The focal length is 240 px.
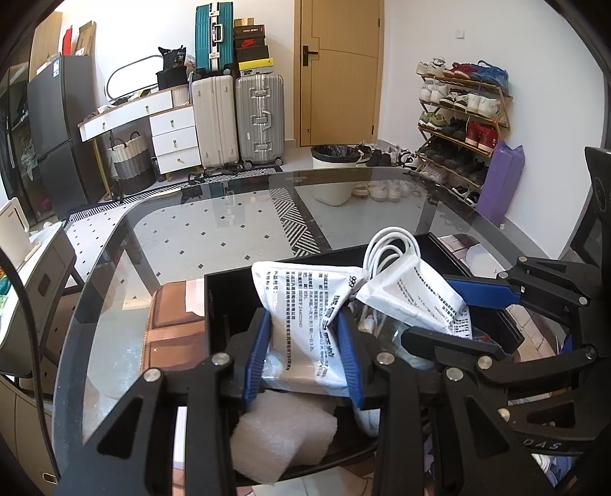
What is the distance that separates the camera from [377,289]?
0.12m

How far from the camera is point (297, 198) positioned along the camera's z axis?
40.2 cm

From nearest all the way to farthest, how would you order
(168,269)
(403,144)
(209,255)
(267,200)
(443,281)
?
(443,281) → (168,269) → (209,255) → (267,200) → (403,144)

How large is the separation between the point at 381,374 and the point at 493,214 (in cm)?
149.9

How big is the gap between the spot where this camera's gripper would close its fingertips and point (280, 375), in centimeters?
3.8

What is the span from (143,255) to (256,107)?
1539 mm

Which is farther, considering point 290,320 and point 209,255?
point 209,255

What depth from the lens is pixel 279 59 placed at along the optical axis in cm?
155.2

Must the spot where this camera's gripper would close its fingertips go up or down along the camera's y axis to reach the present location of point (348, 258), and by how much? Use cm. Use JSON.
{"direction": "up", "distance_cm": 3.2}

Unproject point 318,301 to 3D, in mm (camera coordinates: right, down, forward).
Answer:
(8, 25, 123)

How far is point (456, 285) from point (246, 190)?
1.256ft

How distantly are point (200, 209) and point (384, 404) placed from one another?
391 mm

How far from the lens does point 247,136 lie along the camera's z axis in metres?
1.54

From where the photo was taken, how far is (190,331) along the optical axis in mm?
183

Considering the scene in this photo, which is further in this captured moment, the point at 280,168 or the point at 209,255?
the point at 280,168

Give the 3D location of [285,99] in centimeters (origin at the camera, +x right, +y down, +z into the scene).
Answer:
(-17.4, -143.1, 183.3)

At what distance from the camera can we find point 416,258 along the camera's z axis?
140 millimetres

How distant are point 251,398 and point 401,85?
99.09 inches

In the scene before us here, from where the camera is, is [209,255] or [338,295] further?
[209,255]

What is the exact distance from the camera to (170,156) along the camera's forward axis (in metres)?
1.45

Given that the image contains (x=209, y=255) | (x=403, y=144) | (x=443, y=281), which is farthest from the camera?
(x=403, y=144)

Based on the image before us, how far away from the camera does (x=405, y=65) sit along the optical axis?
1.51m

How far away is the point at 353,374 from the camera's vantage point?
7.8 centimetres

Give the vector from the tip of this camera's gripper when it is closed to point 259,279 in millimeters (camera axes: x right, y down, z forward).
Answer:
(-26, -20, 4)

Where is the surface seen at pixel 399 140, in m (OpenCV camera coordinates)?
(0.956, -1.131, 2.022)

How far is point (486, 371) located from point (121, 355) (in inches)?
10.60

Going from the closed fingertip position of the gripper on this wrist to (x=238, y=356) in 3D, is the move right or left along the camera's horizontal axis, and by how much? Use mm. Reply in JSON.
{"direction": "left", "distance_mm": 25}
